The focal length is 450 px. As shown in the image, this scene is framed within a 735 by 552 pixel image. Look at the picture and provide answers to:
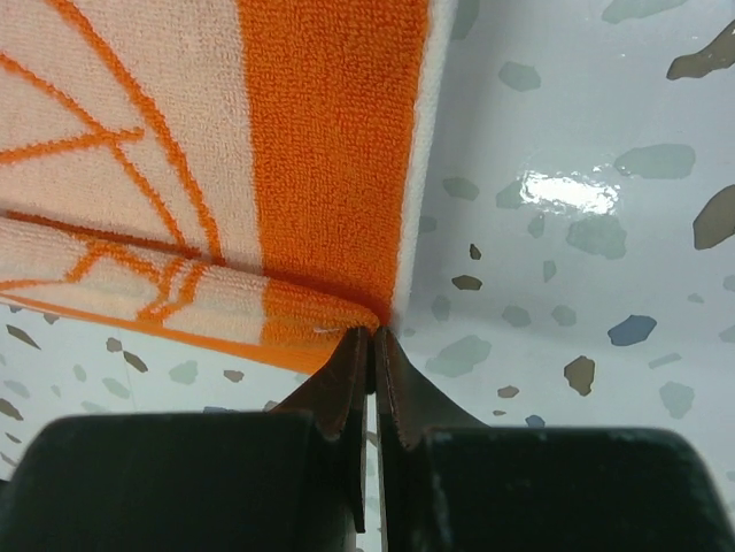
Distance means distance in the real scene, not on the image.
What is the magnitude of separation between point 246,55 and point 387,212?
5.6 cm

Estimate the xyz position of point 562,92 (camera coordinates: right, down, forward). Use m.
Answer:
(0.052, -0.053, 0.125)

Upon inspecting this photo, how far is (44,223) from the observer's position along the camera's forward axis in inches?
5.99

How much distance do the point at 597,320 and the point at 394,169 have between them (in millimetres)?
92

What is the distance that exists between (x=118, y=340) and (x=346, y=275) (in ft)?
0.436

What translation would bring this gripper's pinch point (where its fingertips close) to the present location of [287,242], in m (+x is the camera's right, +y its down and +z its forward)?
(-0.026, -0.031, -0.008)

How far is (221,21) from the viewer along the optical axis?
0.380 ft

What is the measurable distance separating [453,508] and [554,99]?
126 millimetres

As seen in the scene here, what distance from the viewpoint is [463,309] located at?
0.167 meters

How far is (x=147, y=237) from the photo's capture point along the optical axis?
149mm

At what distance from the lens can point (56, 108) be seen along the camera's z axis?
12.9cm

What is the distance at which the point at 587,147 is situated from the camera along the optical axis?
13.1cm

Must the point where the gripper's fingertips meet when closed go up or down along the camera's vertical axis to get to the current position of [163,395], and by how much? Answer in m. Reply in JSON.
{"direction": "down", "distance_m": 0.038}

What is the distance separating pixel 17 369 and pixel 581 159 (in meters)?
0.285

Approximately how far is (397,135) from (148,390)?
185mm

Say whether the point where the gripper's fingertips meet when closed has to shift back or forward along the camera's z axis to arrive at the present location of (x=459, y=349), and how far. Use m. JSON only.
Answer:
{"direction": "forward", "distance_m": 0.027}

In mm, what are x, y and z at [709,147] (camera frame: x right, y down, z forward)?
(93, -38, 125)

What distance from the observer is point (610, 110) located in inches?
4.92

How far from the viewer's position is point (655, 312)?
15.3cm

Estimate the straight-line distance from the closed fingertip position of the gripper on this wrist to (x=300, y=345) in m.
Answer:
0.026

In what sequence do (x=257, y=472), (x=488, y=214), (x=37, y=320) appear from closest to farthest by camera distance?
(x=257, y=472), (x=488, y=214), (x=37, y=320)

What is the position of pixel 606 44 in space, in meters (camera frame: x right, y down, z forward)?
(0.060, -0.063, 0.117)

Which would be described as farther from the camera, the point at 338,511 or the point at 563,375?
the point at 563,375

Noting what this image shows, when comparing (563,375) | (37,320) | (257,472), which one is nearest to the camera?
(257,472)

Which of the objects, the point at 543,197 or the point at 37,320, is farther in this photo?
the point at 37,320

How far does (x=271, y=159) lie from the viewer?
0.128 metres

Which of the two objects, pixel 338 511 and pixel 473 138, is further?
pixel 473 138
